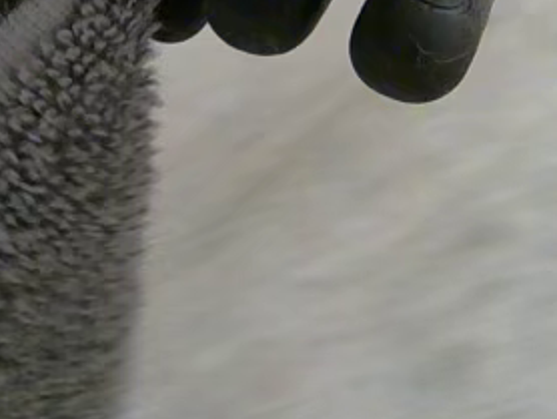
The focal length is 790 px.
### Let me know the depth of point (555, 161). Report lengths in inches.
22.4 in

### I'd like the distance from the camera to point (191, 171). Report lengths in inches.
24.4 in

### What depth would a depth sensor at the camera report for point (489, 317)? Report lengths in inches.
22.1 in

